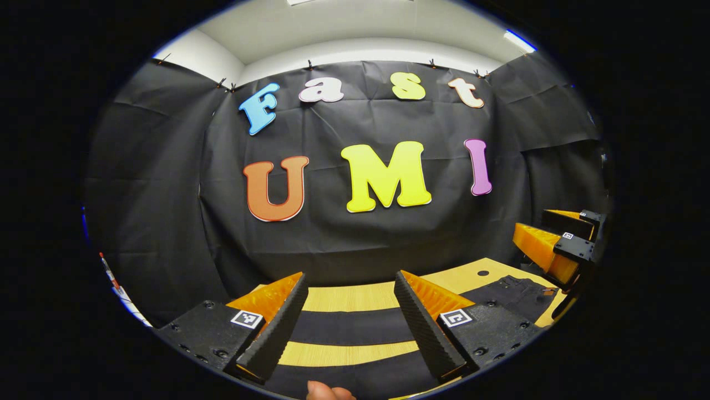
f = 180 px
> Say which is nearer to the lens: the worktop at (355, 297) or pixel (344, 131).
The worktop at (355, 297)
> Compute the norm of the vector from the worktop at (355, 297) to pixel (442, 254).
~37.0 cm
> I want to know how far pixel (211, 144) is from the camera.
~67.0 cm
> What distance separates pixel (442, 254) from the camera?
~59.9 cm
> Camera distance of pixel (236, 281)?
~60.4 cm
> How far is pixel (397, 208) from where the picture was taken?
~61.0 cm
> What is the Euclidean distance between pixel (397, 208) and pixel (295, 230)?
~37.5 cm
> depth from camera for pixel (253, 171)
~65.1 cm
